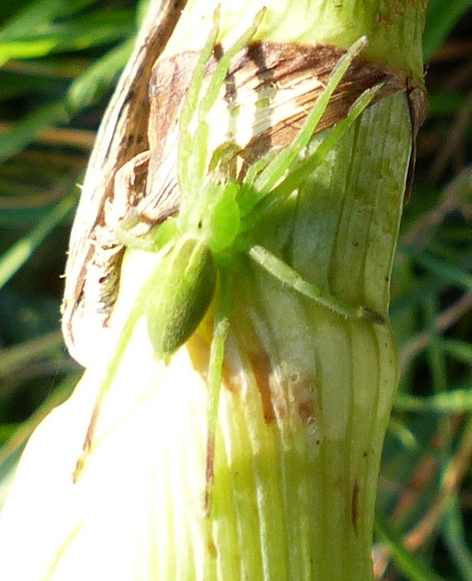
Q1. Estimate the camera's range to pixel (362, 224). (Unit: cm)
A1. about 6.8 cm

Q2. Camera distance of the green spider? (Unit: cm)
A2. about 7.1 cm

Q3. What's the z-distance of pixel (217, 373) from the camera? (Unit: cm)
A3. about 6.5 cm

